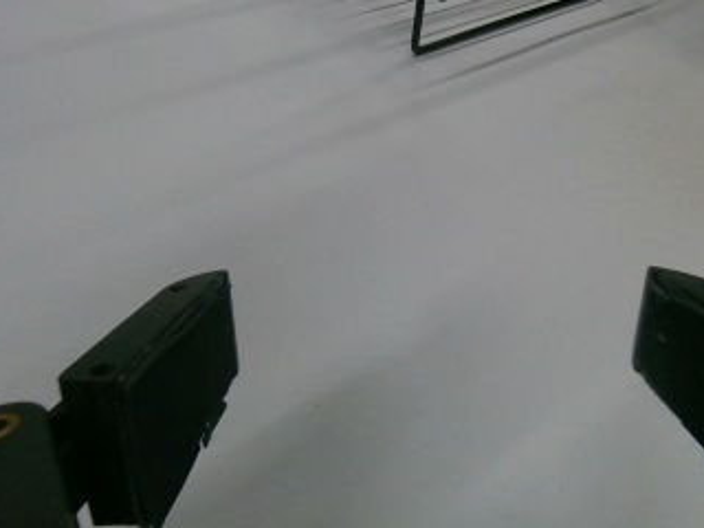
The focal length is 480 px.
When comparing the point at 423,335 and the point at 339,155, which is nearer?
the point at 423,335

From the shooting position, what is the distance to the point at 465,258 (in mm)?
176

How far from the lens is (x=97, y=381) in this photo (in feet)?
0.20

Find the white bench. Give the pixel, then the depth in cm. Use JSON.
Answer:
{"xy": [359, 185], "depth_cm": 19.6}

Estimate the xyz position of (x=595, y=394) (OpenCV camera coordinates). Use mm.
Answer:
(77, 42, 146)

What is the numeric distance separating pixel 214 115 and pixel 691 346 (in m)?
0.20

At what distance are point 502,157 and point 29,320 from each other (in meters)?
0.19

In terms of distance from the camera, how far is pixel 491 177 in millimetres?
203

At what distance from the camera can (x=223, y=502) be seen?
12.6cm

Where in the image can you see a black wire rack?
(491, 25)

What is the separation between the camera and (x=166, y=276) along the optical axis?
167mm

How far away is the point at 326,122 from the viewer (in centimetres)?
21.9

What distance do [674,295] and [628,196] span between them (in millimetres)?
142

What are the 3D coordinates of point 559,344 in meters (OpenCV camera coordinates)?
(0.070, 0.027, 0.156)

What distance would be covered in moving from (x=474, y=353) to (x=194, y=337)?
0.331ft

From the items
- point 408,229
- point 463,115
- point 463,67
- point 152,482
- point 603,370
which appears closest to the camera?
point 152,482

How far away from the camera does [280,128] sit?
0.705ft

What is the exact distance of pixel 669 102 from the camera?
243 millimetres

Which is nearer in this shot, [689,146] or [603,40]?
[689,146]
